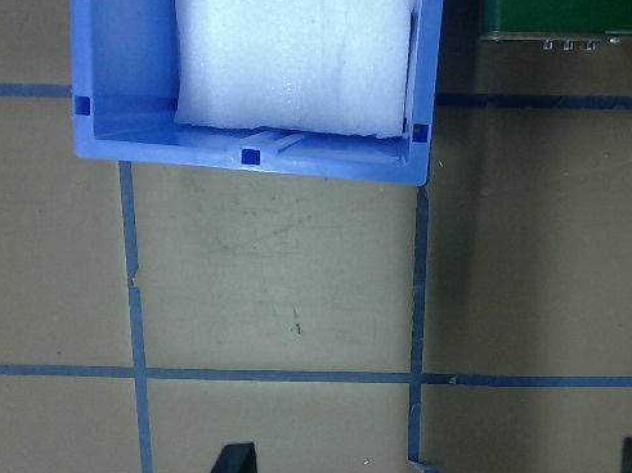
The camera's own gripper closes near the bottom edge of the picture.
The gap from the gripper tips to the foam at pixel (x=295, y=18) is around 34.7 centimeters.
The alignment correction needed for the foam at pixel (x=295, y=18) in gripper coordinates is 8.0 centimeters to the left and 18.5 centimeters up.
